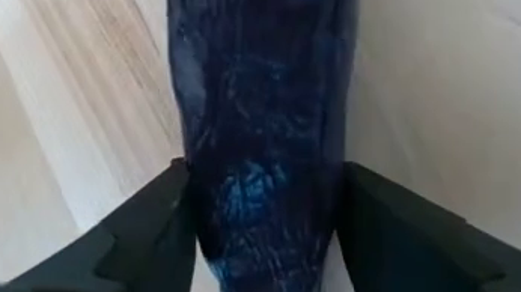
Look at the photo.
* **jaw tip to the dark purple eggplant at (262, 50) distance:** 0.04 m
